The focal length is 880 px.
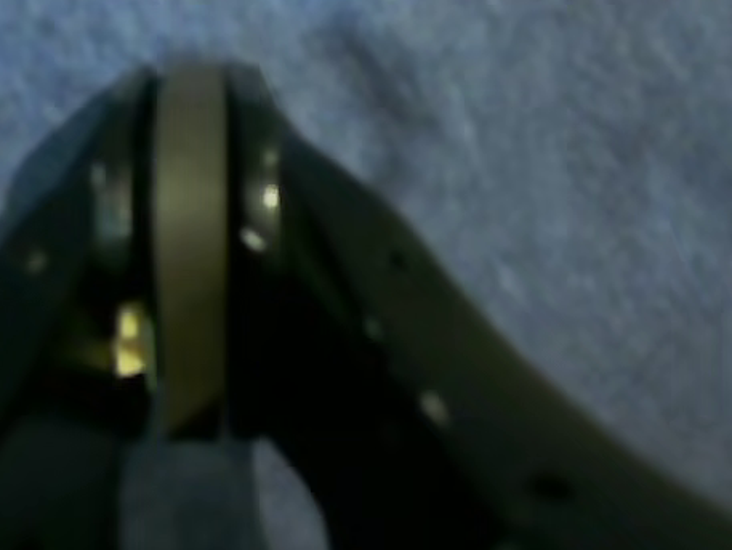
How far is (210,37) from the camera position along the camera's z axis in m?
0.114

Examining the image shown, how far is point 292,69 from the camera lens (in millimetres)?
121

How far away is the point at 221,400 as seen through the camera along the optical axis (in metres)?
0.099

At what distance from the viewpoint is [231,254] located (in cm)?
9.5

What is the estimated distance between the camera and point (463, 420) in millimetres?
68

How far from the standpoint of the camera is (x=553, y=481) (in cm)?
6.4

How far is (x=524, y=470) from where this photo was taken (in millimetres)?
65

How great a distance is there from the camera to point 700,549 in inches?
2.41
